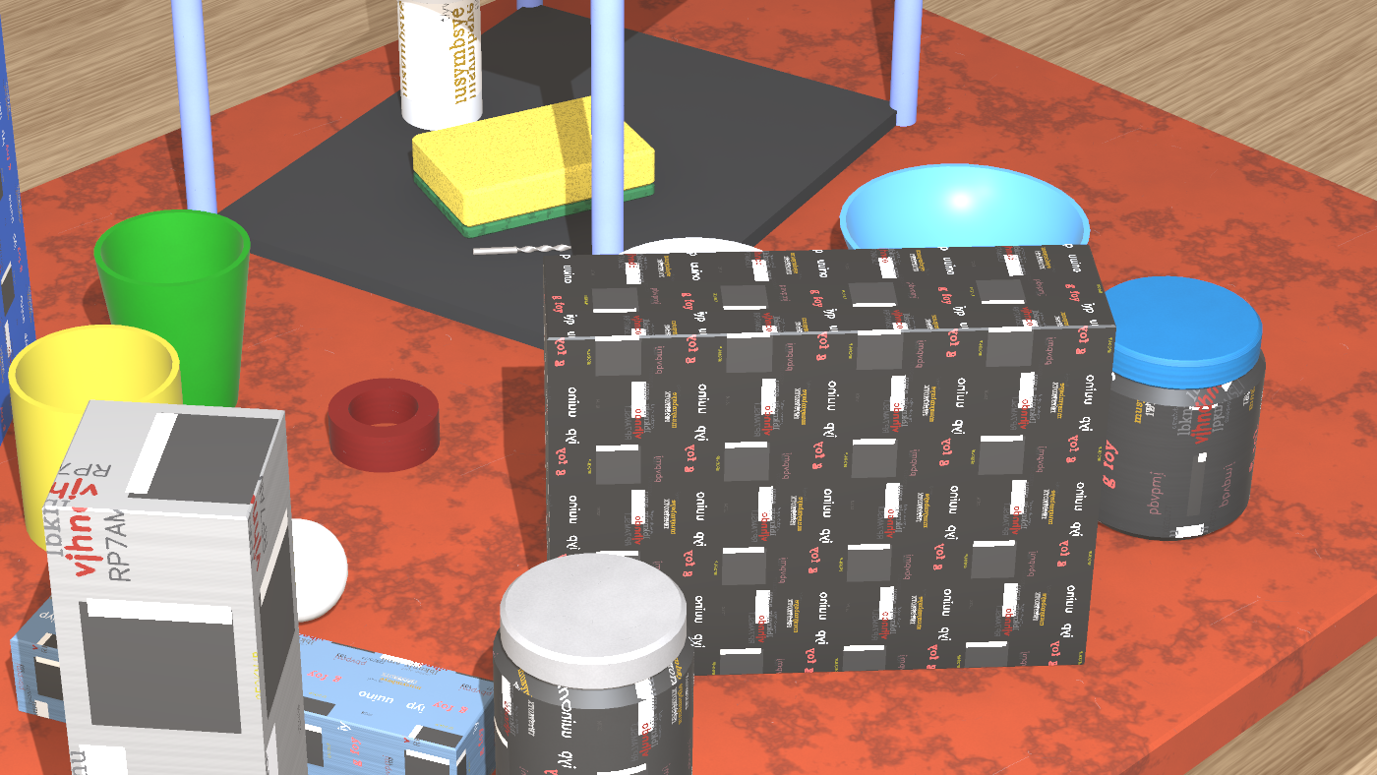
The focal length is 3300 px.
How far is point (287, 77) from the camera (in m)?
3.65
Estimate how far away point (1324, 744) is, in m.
2.67
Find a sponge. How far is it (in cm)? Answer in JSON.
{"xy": [521, 167], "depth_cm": 166.4}
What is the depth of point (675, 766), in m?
1.24
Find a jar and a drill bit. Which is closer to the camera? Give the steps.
Jar: at (593, 671), depth ≈ 119.9 cm
Drill bit: at (516, 249), depth ≈ 164.4 cm
Compare the depths: 119.9 < 164.4
Answer: jar
